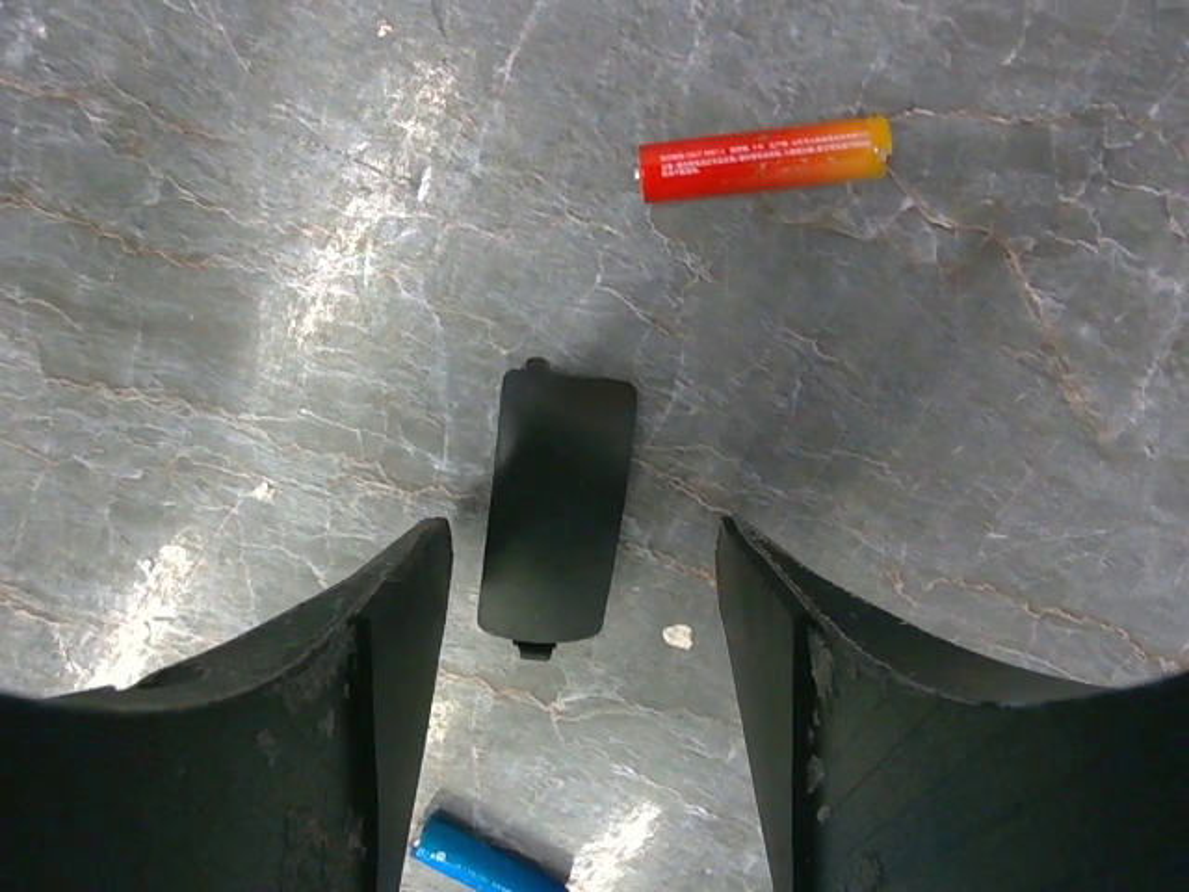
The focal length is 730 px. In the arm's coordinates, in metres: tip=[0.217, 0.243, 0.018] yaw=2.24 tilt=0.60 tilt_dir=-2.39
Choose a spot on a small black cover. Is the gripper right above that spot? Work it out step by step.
Small black cover: pixel (567, 428)
Where the gripper would land: (580, 533)
Error right in the image ≈ -0.003 m
Error up in the image ≈ 0.022 m
Image right, in the arm's axes = (cos(yaw), sin(yaw)) = (cos(2.24), sin(2.24)) = (-0.620, 0.784)
Image up, in the arm's axes = (-sin(yaw), cos(yaw)) = (-0.784, -0.620)
Move = error right · image right + error up · image up = -0.003 · (-0.620, 0.784) + 0.022 · (-0.784, -0.620) = (-0.015, -0.016) m
New position = tip + move = (0.217, 0.243) + (-0.015, -0.016) = (0.202, 0.227) m
Length of the move = √((-0.015)² + (-0.016)²) = 0.022 m
Lined up (within 0.02 m)? 0.022 ≥ 0.02, so no
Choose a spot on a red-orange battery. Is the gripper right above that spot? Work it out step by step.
Red-orange battery: pixel (807, 157)
Where the gripper would land: (580, 533)
Error right in the image ≈ 0.039 m
Error up in the image ≈ 0.072 m
Image right, in the arm's axes = (cos(yaw), sin(yaw)) = (cos(2.24), sin(2.24)) = (-0.620, 0.784)
Image up, in the arm's axes = (-sin(yaw), cos(yaw)) = (-0.784, -0.620)
Move = error right · image right + error up · image up = 0.039 · (-0.620, 0.784) + 0.072 · (-0.784, -0.620) = (-0.081, -0.014) m
New position = tip + move = (0.217, 0.243) + (-0.081, -0.014) = (0.136, 0.229) m
Length of the move = √((-0.081)² + (-0.014)²) = 0.082 m
Lined up (within 0.02 m)? 0.082 ≥ 0.02, so no
